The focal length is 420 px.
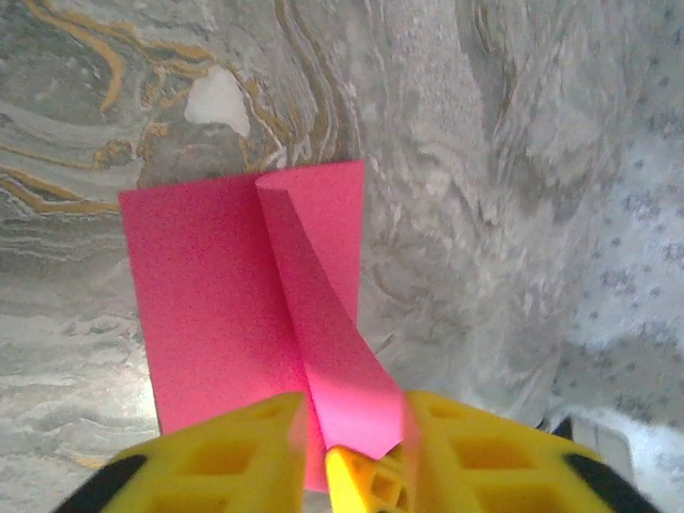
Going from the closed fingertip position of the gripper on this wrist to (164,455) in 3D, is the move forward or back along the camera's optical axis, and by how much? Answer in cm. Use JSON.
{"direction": "back", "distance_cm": 2.9}

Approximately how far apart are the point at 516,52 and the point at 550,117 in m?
0.090

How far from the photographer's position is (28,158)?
9.3cm

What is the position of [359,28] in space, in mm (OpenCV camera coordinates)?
(5, -85, 155)

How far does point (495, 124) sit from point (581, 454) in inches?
9.05

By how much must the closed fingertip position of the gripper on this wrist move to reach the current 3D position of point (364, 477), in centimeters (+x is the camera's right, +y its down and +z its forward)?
(0.7, 6.6, 9.8)

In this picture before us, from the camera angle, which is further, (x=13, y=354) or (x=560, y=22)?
(x=560, y=22)

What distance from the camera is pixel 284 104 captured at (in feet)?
0.459

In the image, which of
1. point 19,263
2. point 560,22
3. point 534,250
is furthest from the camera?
point 534,250

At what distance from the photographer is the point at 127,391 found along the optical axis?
12.5 centimetres

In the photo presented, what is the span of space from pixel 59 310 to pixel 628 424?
29.25 inches

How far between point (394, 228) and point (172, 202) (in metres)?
0.113

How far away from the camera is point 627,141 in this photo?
1.818 ft

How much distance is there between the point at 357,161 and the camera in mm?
173

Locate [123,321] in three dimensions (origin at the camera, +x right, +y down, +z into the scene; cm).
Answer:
(-6.4, 1.8, 11.8)

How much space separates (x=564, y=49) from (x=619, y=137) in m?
0.269

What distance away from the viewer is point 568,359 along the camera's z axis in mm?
661

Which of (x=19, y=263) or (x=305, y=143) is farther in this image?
(x=305, y=143)

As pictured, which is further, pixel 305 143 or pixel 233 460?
pixel 305 143

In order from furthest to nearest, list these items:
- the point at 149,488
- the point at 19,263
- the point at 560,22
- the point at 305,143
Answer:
the point at 560,22 → the point at 305,143 → the point at 19,263 → the point at 149,488

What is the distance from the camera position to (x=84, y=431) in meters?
0.118

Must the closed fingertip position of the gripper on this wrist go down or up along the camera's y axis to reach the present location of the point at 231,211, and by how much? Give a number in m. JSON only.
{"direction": "up", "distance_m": 0.050}

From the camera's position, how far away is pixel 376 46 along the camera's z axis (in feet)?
0.539

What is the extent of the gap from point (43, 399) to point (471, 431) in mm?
107

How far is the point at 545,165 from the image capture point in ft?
1.126

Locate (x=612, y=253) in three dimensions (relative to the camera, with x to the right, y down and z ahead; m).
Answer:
(0.400, -0.005, 0.626)

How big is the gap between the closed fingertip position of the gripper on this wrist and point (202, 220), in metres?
0.072
